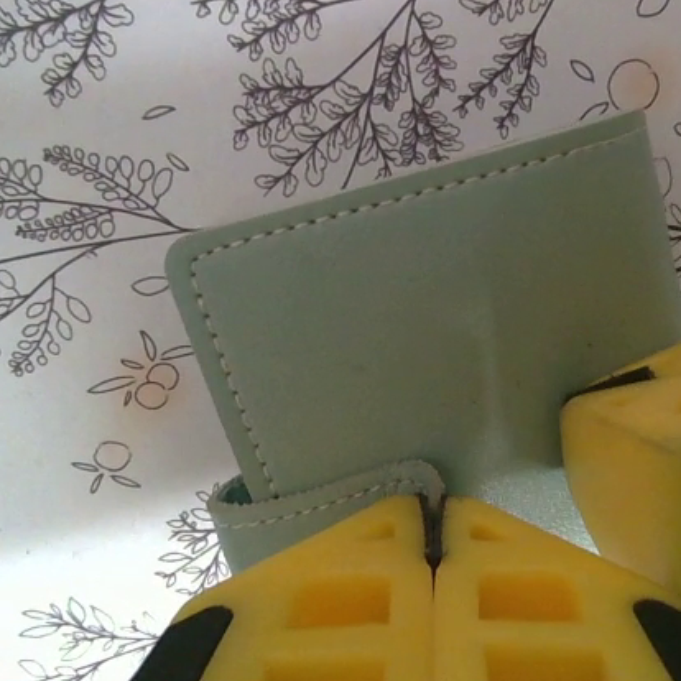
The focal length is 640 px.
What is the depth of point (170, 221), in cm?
10.2
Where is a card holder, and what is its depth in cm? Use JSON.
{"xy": [393, 334], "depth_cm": 9.3}
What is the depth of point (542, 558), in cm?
7.3
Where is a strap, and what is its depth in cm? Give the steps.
Position in the image: (255, 528)
Edges: (217, 531), (421, 461)
Apparent size = sqrt((421 - 217)^2 + (531 - 461)^2) = 216 px
Actual size ≈ 3.3 cm
Distance = focal length * actual size / apparent size = 640 * 3.3 / 216 = 9.8 cm
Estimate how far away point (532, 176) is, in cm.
9.4
